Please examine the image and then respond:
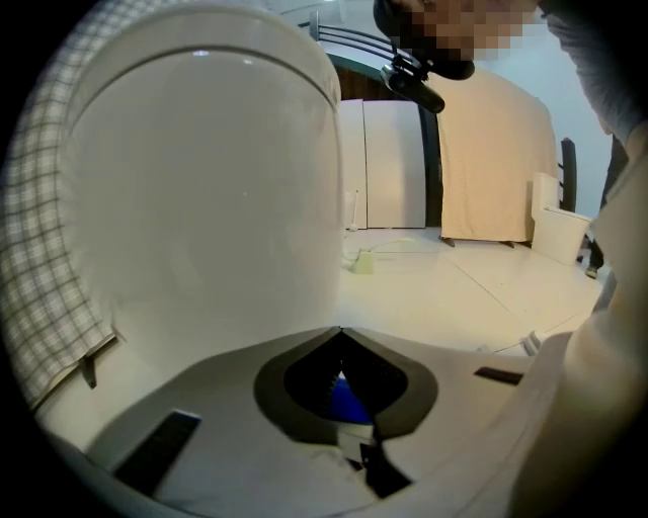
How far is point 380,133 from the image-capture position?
143.4 cm

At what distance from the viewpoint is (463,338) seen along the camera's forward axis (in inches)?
11.39

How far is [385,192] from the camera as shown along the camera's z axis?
1627 millimetres

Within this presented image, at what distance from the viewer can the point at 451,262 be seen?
0.734 metres

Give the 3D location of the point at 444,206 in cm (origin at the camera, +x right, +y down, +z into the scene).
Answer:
(87.7, -40.5, 99.6)

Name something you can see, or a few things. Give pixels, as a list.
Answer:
- toilet (203, 202)

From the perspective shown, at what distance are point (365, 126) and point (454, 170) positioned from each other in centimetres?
116.0

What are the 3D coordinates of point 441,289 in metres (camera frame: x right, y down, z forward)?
(0.425, 0.121, 0.511)

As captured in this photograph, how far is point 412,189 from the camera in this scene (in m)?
1.567

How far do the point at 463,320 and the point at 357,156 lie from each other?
1.824m

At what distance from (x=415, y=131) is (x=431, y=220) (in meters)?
1.102

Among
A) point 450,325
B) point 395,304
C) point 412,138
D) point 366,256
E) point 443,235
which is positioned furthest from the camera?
point 412,138

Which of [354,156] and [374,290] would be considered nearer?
[374,290]

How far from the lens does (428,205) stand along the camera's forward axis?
1.590 metres

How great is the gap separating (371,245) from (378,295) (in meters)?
0.665

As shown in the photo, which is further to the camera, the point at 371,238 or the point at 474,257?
the point at 371,238

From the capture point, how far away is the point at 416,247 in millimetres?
1009

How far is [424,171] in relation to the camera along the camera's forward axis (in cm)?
147.9
